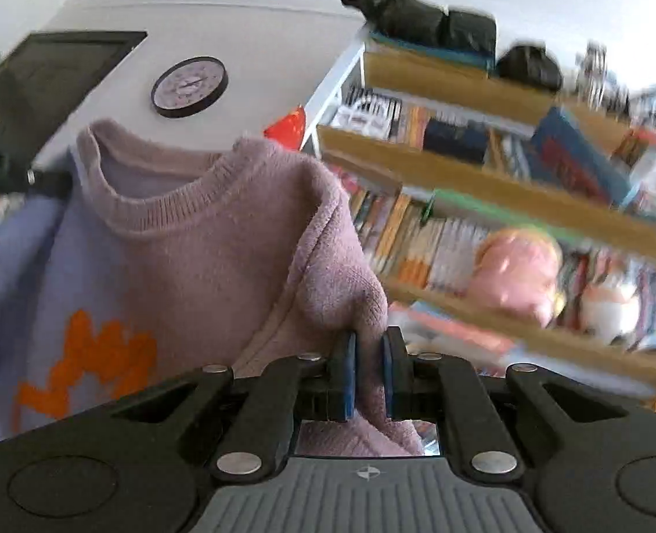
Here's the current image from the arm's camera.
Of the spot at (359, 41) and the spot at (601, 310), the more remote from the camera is the spot at (359, 41).
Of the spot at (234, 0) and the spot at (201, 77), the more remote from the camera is the spot at (234, 0).
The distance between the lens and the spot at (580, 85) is ninety-seven centimetres.
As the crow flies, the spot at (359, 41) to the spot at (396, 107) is twenty-two centimetres.
